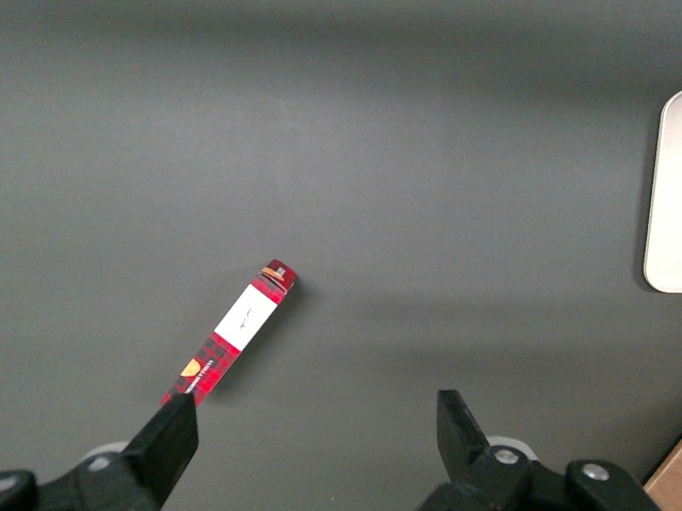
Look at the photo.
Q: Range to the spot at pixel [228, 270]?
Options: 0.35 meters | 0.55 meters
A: 0.55 meters
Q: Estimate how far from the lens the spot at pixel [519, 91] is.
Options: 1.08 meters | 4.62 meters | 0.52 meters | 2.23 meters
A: 0.52 meters
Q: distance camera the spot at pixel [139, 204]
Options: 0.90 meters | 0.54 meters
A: 0.54 meters
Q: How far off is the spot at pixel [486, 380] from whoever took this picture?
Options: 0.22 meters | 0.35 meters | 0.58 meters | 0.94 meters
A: 0.58 meters
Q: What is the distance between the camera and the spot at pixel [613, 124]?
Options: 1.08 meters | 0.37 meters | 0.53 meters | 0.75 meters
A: 0.53 meters
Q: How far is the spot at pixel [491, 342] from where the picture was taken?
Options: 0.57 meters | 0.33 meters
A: 0.57 meters
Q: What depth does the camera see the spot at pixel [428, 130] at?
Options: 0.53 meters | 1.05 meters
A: 0.53 meters
